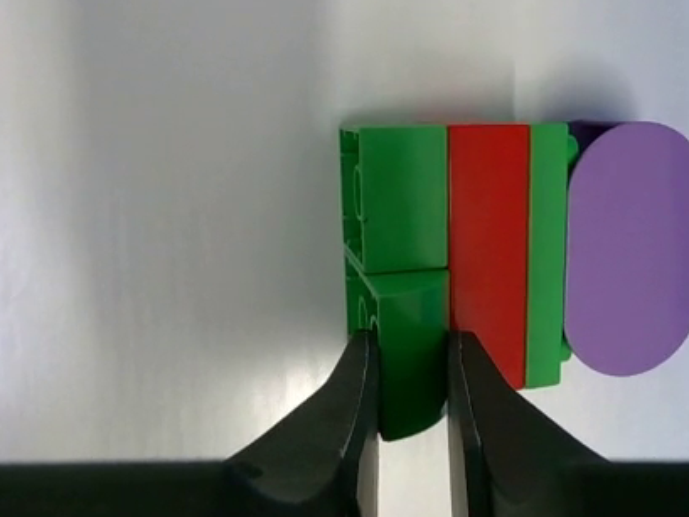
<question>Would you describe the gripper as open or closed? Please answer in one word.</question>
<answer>Closed</answer>
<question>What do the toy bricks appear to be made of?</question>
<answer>Glossy plastic</answer>
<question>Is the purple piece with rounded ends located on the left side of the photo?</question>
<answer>No, the purple piece is on the right side of the photo.</answer>
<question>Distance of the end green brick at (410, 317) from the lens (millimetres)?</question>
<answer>136 mm</answer>
